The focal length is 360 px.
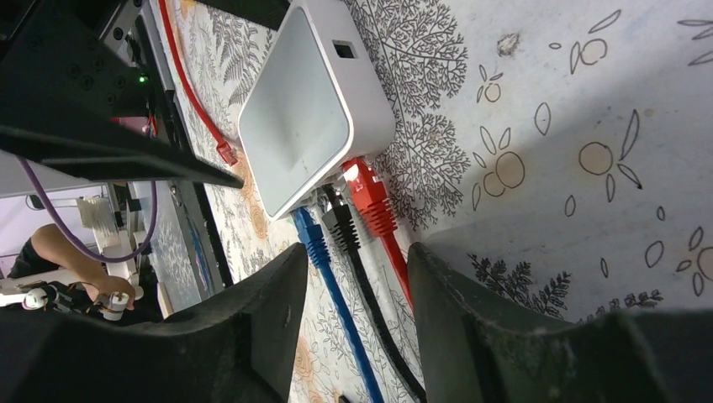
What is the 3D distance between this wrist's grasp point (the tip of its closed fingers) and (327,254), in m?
0.046

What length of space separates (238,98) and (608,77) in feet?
0.789

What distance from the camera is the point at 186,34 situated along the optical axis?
34.0cm

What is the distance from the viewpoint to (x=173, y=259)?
0.621 meters

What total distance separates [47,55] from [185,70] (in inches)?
9.39

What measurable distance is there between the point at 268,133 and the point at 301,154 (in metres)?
0.033

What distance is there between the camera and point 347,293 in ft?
0.661

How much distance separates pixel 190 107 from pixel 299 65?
0.269 m

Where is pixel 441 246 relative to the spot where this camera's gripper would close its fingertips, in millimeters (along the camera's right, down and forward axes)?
(32, -2, -8)

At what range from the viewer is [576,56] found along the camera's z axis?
0.303ft

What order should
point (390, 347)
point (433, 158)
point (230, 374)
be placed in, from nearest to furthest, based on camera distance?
point (230, 374) → point (433, 158) → point (390, 347)

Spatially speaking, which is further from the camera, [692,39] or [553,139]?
[553,139]

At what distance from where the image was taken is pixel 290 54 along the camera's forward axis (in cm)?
15.8

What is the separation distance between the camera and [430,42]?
127 mm

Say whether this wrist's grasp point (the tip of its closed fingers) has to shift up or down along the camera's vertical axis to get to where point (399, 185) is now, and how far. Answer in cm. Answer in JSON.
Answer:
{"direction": "up", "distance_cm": 2.7}

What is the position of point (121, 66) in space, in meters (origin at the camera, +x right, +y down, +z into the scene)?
(-0.116, -0.068, 0.175)

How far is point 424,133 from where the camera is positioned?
0.137m

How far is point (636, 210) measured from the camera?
0.291ft

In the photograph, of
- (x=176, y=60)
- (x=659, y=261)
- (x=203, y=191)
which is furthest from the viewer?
(x=203, y=191)

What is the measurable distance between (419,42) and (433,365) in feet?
0.354

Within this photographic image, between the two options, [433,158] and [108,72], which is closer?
[433,158]

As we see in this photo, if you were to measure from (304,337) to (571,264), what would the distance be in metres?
0.200

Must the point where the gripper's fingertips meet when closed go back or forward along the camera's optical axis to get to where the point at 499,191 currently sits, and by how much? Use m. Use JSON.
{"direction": "back", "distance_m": 0.032}

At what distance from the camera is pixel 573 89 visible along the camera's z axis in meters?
0.094

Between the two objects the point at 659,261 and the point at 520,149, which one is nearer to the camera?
the point at 659,261

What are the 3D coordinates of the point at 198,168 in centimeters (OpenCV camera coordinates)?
(-6.6, -1.5, 14.9)

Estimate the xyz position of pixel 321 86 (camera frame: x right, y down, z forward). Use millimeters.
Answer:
(-15, -48, 144)
